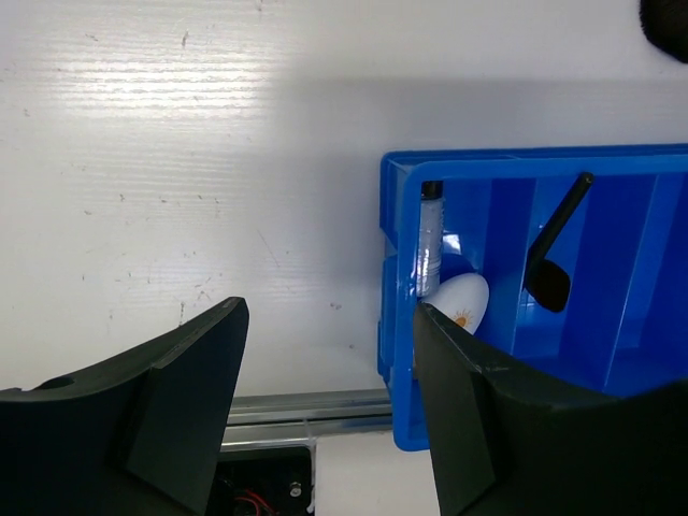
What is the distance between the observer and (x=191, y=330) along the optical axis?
110mm

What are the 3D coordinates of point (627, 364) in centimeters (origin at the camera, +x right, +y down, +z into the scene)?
(24.7, 9.0, 36.4)

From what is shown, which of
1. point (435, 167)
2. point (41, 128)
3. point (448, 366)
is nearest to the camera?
point (448, 366)

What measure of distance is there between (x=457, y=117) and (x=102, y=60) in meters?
0.234

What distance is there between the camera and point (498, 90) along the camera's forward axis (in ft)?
0.969

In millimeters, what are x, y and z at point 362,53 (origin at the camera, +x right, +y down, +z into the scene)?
(12, -137, 275)

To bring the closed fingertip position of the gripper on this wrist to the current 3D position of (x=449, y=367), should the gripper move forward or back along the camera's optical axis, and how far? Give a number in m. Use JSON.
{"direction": "back", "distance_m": 0.055}

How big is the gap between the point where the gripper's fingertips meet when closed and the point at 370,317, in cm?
20.1

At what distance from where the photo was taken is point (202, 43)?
0.261 meters

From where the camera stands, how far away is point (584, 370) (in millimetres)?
341

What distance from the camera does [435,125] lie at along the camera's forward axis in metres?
0.298

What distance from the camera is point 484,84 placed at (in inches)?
11.50

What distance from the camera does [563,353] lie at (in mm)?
367

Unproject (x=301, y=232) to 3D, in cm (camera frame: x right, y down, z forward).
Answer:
(-3.1, -2.2, 31.3)

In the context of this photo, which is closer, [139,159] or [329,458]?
[139,159]

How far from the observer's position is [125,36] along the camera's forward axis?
0.832ft

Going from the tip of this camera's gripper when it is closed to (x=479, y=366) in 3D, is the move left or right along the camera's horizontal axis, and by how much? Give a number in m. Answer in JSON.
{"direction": "right", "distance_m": 0.034}

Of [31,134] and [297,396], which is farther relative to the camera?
[297,396]

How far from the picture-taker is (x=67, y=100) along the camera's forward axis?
0.859 feet

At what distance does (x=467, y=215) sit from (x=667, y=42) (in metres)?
0.182

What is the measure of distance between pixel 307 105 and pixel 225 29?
67 mm

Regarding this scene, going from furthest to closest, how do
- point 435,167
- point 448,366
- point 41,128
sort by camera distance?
point 41,128 > point 435,167 > point 448,366

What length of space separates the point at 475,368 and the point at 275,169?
0.238 m

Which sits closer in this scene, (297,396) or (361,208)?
(361,208)

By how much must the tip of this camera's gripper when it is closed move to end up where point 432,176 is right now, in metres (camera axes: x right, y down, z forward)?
(0.053, -0.062, 0.076)

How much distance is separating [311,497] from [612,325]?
12.01 inches

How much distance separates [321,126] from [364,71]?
4.5cm
